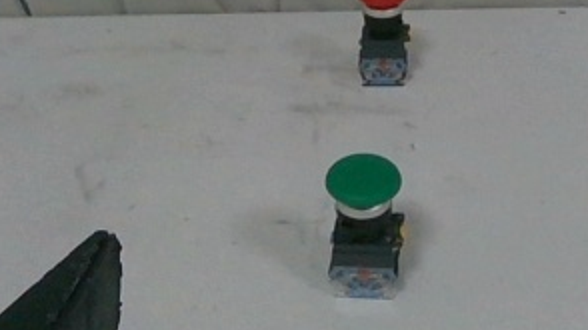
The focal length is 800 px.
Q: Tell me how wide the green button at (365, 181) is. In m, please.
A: ~0.038 metres.
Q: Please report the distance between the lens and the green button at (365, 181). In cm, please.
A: ~41.2 centimetres.
